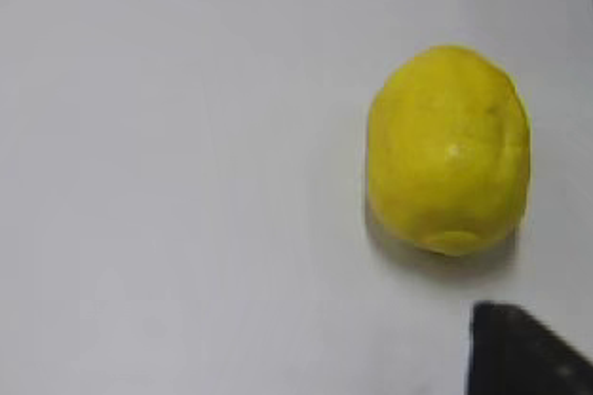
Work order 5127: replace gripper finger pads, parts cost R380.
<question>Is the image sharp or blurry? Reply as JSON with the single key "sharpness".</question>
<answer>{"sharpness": "blurry"}</answer>
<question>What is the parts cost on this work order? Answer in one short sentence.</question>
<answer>The parts cost is R380.</answer>
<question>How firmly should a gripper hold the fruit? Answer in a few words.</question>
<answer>Gently, without squeezing hard</answer>
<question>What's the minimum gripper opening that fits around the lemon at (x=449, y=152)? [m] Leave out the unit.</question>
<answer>0.061</answer>
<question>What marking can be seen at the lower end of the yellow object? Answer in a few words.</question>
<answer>A faint rounded outline</answer>
